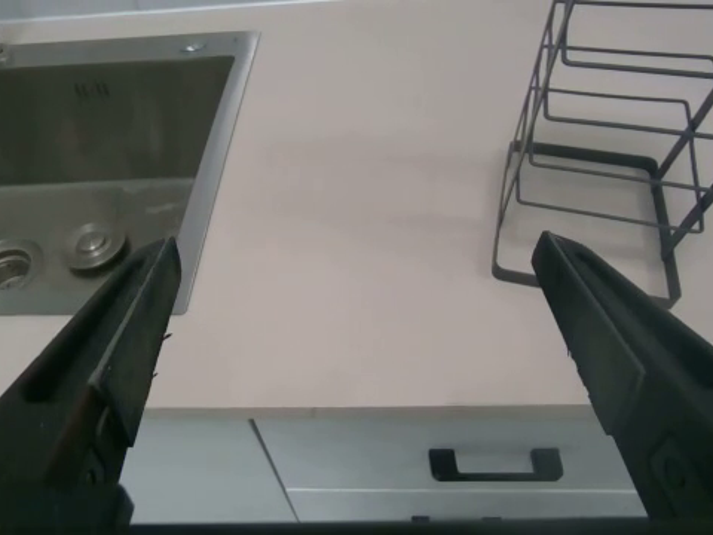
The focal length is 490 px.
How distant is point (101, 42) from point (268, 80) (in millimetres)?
235

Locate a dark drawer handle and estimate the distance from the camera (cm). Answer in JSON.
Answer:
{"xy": [496, 476], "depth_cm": 38.4}

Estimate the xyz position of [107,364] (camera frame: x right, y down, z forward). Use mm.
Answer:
(-44, 17, 83)

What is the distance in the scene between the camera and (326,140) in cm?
44.9

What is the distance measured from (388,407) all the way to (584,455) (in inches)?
8.18

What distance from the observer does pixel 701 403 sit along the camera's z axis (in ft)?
0.258

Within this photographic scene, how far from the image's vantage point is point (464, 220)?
384 millimetres

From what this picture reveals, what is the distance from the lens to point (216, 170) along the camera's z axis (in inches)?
16.57

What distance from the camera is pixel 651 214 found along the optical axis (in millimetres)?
396

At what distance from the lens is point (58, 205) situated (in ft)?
2.050

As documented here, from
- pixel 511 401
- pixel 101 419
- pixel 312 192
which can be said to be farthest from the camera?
pixel 312 192

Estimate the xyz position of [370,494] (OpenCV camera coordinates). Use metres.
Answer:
(0.013, 0.225, 0.483)

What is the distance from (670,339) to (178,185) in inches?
24.92

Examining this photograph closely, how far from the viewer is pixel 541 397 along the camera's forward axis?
0.976ft

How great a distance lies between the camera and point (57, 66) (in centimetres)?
54.0

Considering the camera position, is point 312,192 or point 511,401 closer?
point 511,401

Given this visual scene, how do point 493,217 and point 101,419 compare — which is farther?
point 493,217

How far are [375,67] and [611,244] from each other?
0.998ft
